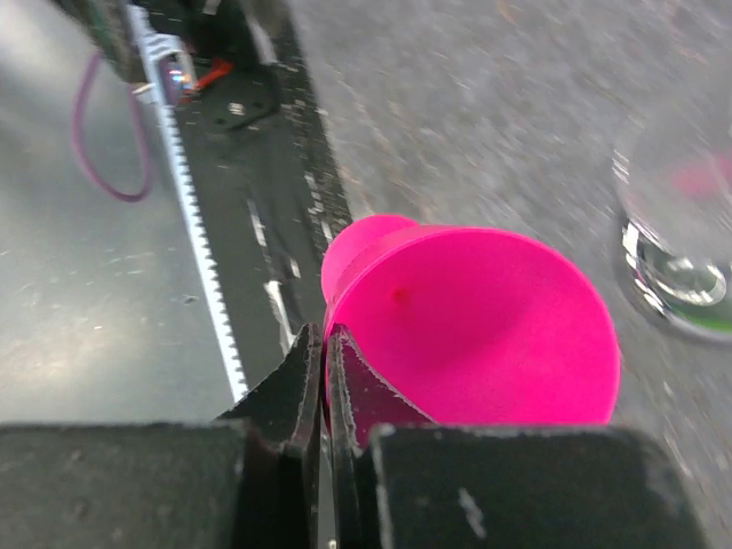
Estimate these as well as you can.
Work out how far pixel (549, 339) is from pixel (55, 398). Answer in cm.
around 48.3 centimeters
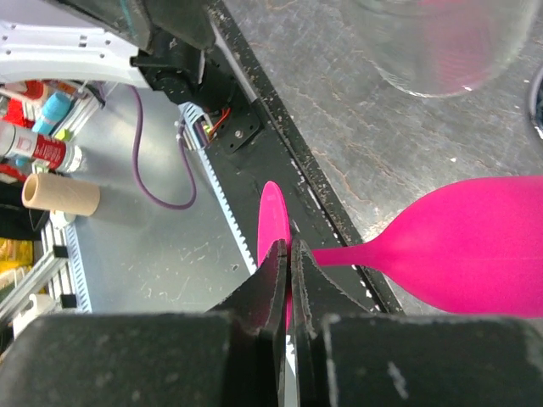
Work out how far pixel (314, 230) is from pixel (337, 190). Answer in cm.
around 5.5 centimeters
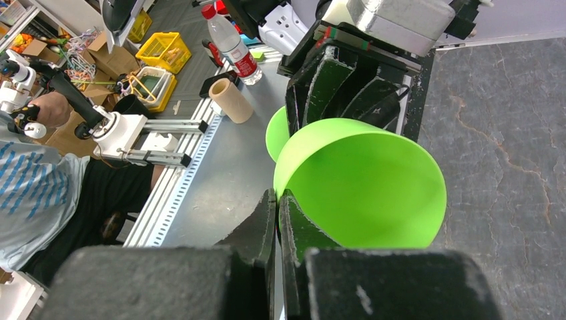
Work out how far pixel (89, 263) is from pixel (363, 145). Answer in cm.
around 16.0 centimeters
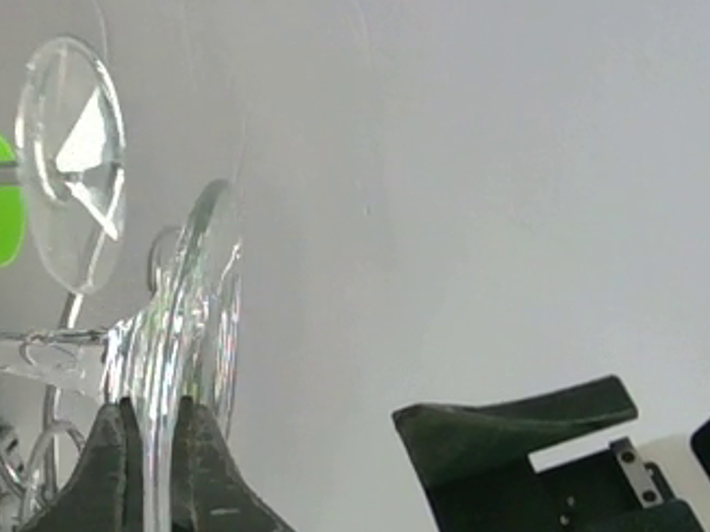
Work out how far pixel (124, 11) is from pixel (22, 296). Answer in cm.
around 26.9 centimeters
